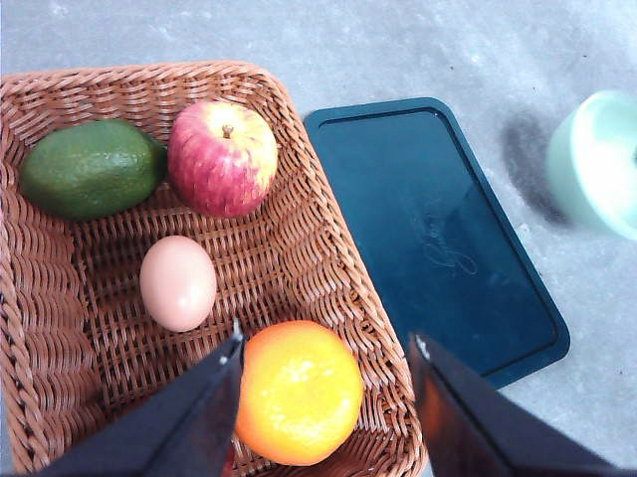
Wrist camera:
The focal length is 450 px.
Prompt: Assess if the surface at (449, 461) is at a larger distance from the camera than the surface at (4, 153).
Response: No

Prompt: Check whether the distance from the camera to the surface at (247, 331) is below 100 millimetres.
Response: No

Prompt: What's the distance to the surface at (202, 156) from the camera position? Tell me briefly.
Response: Approximately 273 millimetres.

